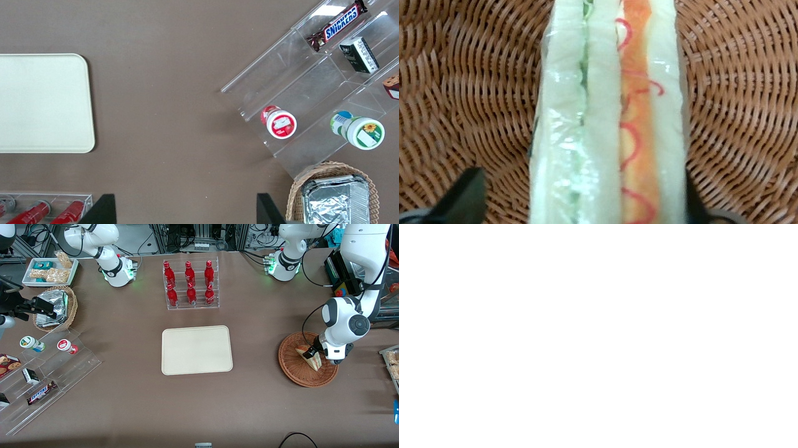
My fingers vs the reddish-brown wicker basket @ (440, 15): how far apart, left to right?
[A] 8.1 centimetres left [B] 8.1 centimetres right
[A]
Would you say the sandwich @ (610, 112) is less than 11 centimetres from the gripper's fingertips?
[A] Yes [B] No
[A]
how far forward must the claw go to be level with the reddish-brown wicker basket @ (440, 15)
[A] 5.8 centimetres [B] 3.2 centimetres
[A]
